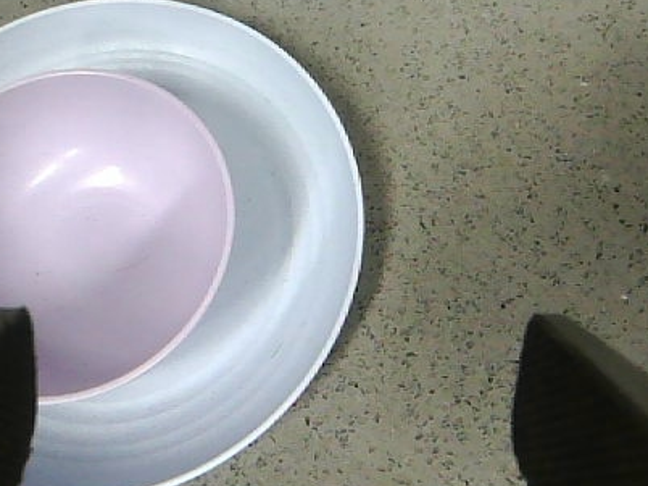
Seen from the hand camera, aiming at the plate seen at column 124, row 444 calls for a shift down.
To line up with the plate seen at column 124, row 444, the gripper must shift left.
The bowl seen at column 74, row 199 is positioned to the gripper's left.
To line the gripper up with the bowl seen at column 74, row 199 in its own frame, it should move 91 mm left and 70 mm down.
